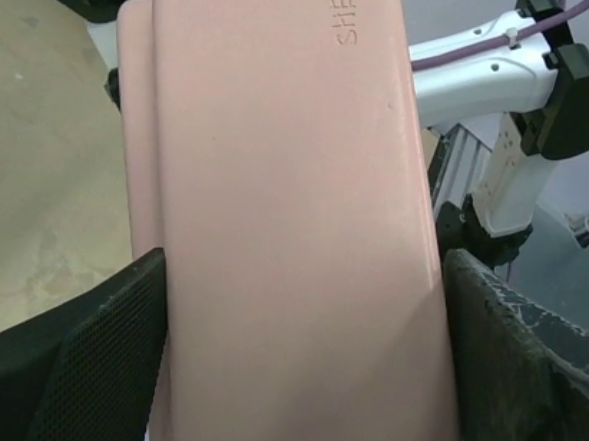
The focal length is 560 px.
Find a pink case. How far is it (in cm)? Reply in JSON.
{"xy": [304, 390], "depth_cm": 12.3}
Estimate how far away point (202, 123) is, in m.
0.135
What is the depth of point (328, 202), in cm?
12.7
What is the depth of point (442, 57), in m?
0.401
